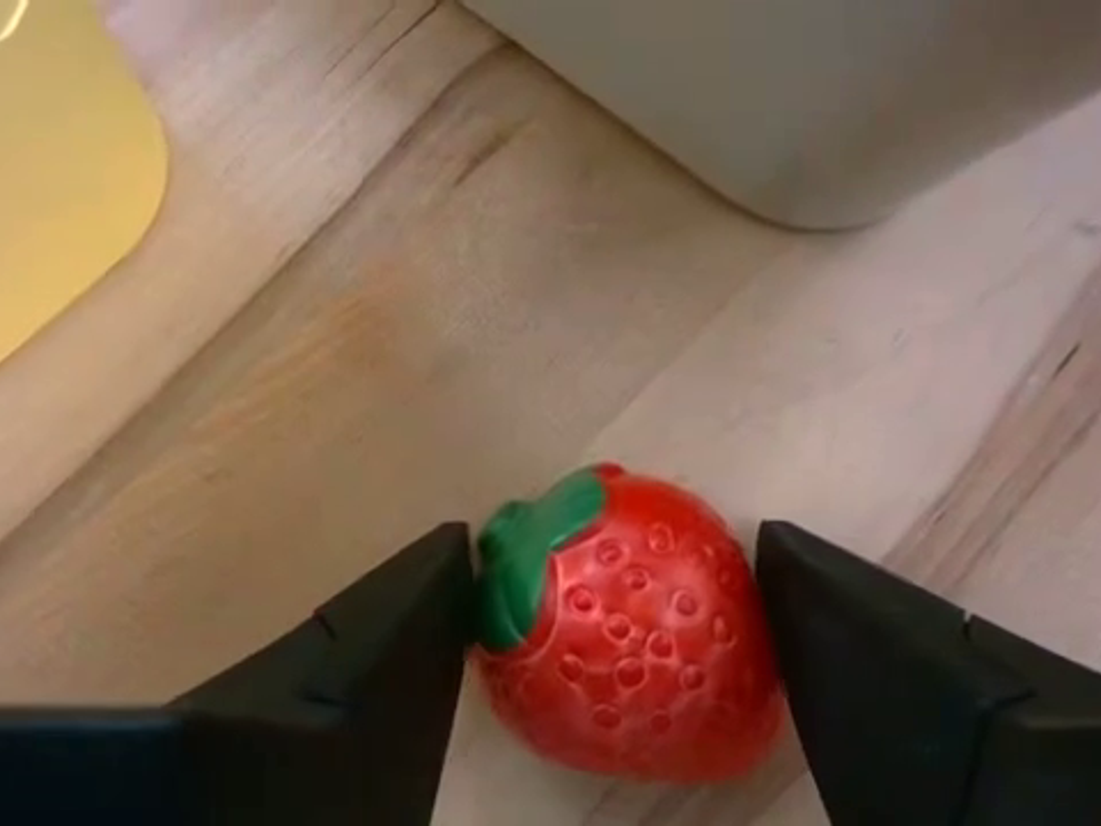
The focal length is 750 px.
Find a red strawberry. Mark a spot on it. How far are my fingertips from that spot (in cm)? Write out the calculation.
Where the fingertips would meet: at (621, 550), depth: about 11.0 cm
Red strawberry: at (631, 655), depth: about 9.0 cm
Forward = object depth - fingertip depth = 9.0 - 11.0 = -2.0 cm
Right of the fingertips: about 0.0 cm
Down from the fingertips: about 0.9 cm
Distance = sqrt(forward^2 + right^2 + down^2) = sqrt((-2.0)^2 + 0.0^2 + 0.9^2) = 2.2 cm
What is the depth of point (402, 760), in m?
0.071
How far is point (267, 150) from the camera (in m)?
0.116
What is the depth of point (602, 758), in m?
0.093
